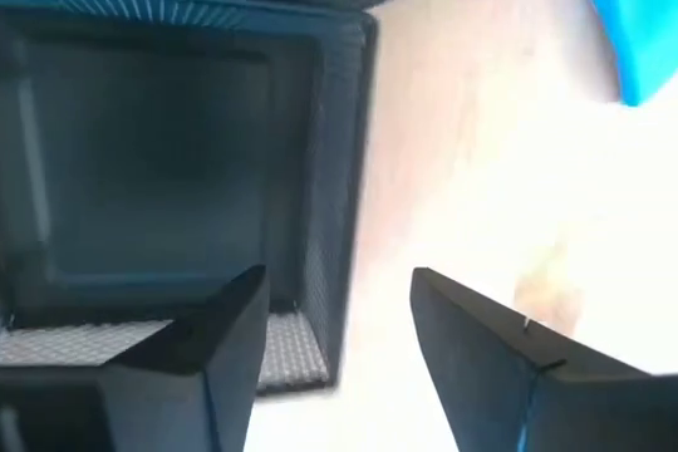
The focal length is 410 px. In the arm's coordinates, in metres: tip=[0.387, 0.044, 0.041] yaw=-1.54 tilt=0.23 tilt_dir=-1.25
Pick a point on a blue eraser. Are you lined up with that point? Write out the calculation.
Blue eraser: at (656, 29)
Going straight down, the gripper lands at: (303, 236)
Gap right in the image: about 0.145 m
Gap up in the image: about 0.080 m
Image right, in the arm's axes = (cos(yaw), sin(yaw)) = (cos(-1.54), sin(-1.54)) = (0.031, -1.000)
Image up, in the arm's axes = (-sin(yaw), cos(yaw)) = (1.000, 0.031)
Move = gap right * image right + gap up * image up = 0.145 * (0.031, -1.000) + 0.080 * (1.000, 0.031) = (0.084, -0.143) m
New position = tip + move = (0.387, 0.044) + (0.084, -0.143) = (0.471, -0.099) m
Distance to move = sqrt(0.084^2 + (-0.143)^2) = 0.166 m
Lined up (within 0.02 m)? 0.166 >= 0.02, so no
